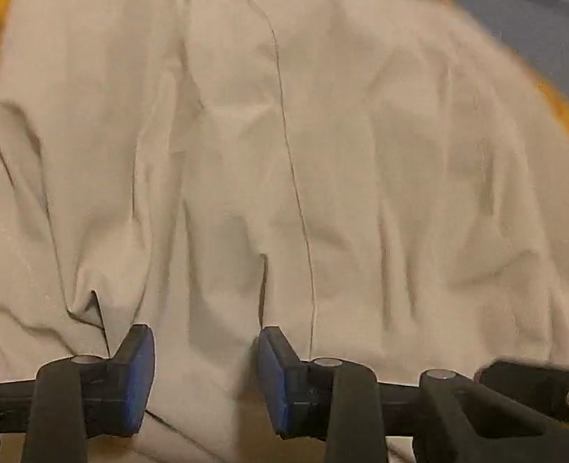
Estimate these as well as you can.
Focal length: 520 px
<question>Camera-wise, the spot at pixel 532,56 or the spot at pixel 81,254, which is closer? Reply in plain English.</question>
<answer>Measured from the camera, the closer of the spot at pixel 532,56 and the spot at pixel 81,254 is the spot at pixel 81,254.</answer>
<question>camera to the spot at pixel 336,255 distance pls
No need to be exact. Reply in plain English.</question>
<answer>In this image, the depth of the spot at pixel 336,255 is roughly 0.17 meters.</answer>
<question>Work out how far the spot at pixel 442,416 is from the camera's viewpoint. No need to be exact. Reply in plain English.</question>
<answer>The spot at pixel 442,416 appears at a camera distance of 0.08 meters.</answer>
